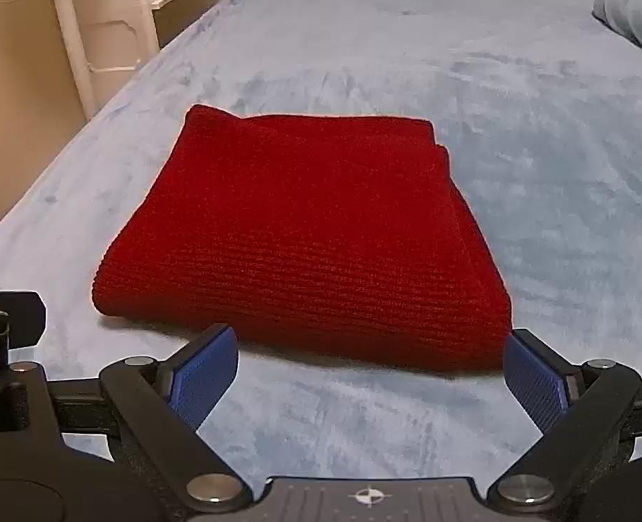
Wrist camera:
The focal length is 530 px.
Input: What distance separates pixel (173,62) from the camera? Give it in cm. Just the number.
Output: 78.7
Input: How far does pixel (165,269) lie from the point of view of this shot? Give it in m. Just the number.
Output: 0.385
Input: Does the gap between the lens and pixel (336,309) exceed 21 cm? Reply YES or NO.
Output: YES
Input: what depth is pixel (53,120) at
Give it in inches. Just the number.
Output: 45.0
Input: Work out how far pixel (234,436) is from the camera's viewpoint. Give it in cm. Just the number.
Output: 34.7
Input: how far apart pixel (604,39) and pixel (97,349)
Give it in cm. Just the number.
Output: 98.1
